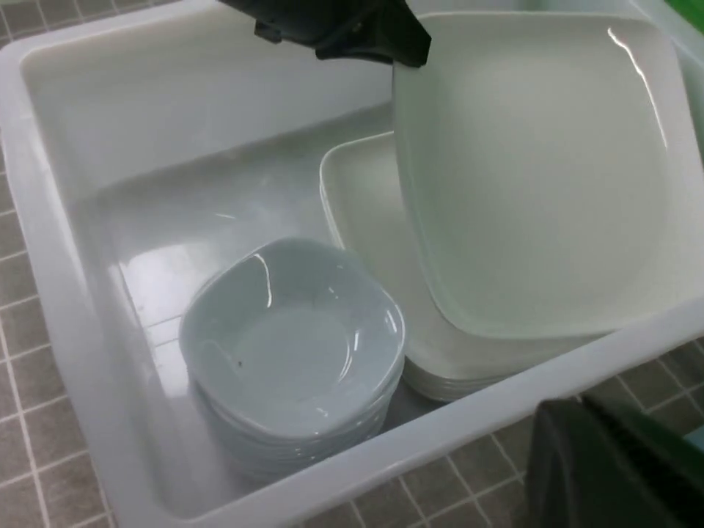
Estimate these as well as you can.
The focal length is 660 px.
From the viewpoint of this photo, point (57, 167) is 46 centimetres away.
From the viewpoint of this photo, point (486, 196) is 47 centimetres away.
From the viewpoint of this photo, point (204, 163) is 62 centimetres away.
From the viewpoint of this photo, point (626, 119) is 50 centimetres away.
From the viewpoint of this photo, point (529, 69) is 49 centimetres away.
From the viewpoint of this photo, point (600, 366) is 37 centimetres away.
